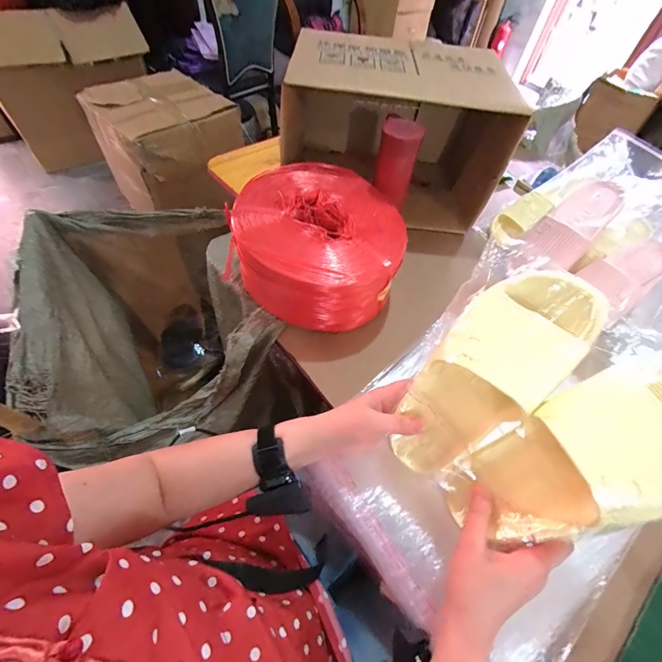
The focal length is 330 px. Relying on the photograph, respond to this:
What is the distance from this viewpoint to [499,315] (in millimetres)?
312

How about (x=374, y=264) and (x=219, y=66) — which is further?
(x=219, y=66)

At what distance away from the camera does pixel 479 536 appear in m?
0.314

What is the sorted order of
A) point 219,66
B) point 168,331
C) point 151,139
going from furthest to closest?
point 219,66 → point 151,139 → point 168,331

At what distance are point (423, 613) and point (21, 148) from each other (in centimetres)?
232.1

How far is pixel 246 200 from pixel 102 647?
1.672 ft

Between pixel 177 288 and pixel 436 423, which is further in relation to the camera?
pixel 177 288

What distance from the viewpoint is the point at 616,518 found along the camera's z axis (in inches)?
9.64

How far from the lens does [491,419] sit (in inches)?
13.24

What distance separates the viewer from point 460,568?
312mm

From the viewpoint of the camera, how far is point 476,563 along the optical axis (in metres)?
0.307

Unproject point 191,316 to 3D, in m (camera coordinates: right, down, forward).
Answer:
(-0.383, -0.039, 0.917)

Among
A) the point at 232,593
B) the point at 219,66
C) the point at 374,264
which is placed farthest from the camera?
the point at 219,66

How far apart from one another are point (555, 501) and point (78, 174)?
7.316 feet

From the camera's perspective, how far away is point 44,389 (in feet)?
1.700

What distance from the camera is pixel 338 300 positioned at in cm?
49.1

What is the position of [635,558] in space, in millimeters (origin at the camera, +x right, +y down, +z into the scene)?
(368, 275, 403)

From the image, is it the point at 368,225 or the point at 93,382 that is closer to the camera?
the point at 368,225

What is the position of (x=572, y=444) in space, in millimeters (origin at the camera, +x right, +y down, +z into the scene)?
(191, 90, 264)

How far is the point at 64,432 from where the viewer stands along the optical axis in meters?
0.526

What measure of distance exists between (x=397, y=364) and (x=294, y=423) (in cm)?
19.5

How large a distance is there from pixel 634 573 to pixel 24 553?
589 mm

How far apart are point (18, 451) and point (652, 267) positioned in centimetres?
90.7
